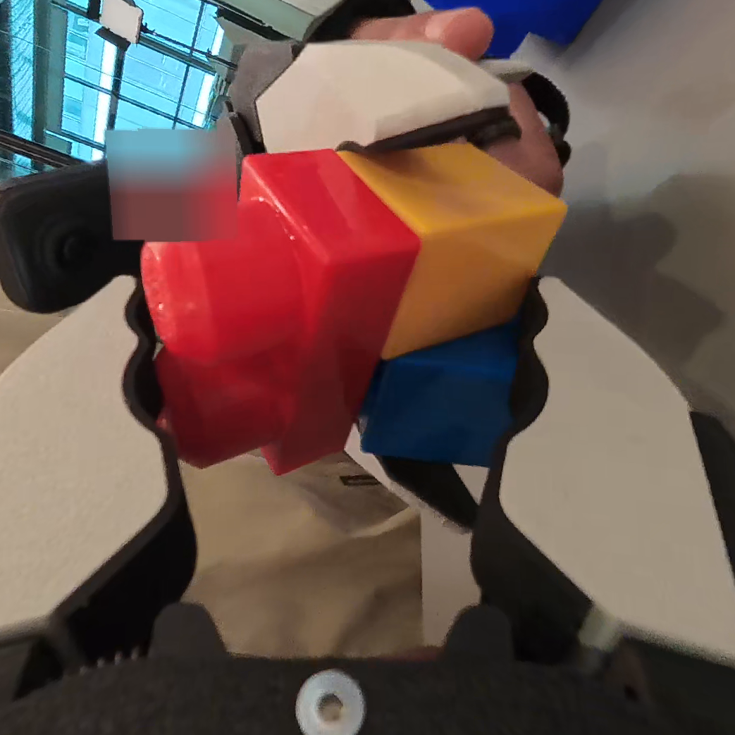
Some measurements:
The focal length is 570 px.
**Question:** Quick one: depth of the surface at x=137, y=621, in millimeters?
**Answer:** ~72 millimeters

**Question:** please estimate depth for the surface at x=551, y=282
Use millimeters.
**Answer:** ~119 millimeters

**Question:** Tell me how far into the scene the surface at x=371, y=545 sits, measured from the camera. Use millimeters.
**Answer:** ~374 millimeters

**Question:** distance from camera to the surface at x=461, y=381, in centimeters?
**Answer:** ~12.0 centimeters

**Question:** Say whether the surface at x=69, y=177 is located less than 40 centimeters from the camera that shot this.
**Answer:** yes

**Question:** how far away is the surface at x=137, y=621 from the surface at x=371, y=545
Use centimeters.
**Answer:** ~31.4 centimeters

